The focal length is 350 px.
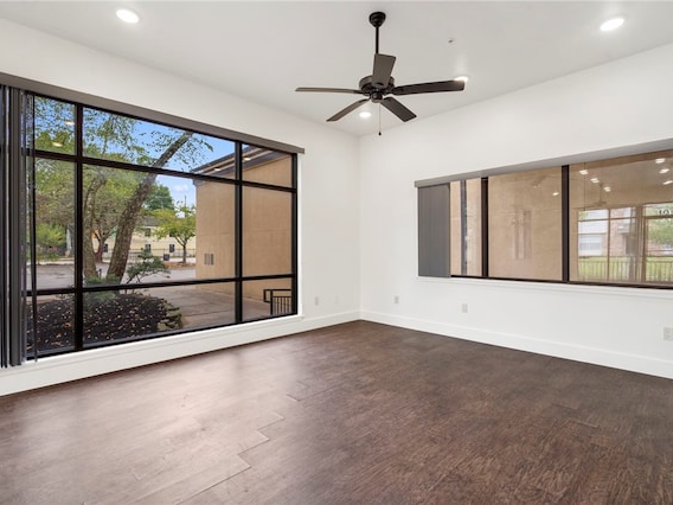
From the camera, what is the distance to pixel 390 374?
361 cm

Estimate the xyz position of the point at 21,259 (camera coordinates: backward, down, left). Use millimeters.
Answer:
(-3074, 58, 2808)

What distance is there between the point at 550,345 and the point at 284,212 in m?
4.01

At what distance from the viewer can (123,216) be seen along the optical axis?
3.87m

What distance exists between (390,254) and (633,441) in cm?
393

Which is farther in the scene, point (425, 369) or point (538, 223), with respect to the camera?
point (538, 223)

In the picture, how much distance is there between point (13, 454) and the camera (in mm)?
2194

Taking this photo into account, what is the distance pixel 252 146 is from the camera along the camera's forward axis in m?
4.97

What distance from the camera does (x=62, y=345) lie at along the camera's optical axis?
136 inches

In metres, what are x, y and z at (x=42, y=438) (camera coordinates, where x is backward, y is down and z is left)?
(-2.38, 1.28, 2.04)

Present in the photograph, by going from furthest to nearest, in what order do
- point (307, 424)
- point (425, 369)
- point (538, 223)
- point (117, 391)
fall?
1. point (538, 223)
2. point (425, 369)
3. point (117, 391)
4. point (307, 424)

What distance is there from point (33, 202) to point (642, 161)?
6.12 metres

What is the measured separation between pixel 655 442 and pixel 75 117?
5.57m

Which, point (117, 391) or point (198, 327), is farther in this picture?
point (198, 327)

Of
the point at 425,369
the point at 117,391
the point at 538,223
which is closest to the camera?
the point at 117,391

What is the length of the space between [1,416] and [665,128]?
6429 millimetres

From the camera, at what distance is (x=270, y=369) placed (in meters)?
3.74

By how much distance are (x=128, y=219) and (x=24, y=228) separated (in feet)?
3.09

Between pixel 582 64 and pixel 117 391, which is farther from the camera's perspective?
pixel 582 64

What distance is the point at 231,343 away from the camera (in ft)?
15.0

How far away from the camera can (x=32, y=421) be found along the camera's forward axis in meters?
2.60

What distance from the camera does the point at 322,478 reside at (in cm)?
199

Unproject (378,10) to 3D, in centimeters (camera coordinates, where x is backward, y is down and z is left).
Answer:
(-291, -203, -35)
